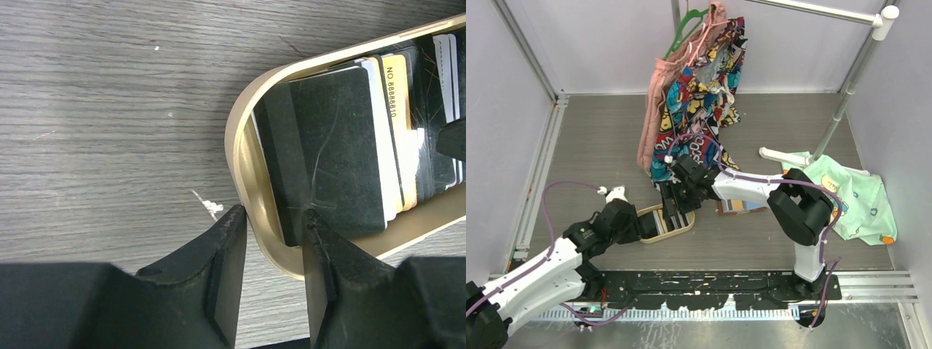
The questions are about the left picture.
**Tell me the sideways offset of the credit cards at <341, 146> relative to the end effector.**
32 mm right

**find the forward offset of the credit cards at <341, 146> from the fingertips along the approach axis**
25 mm

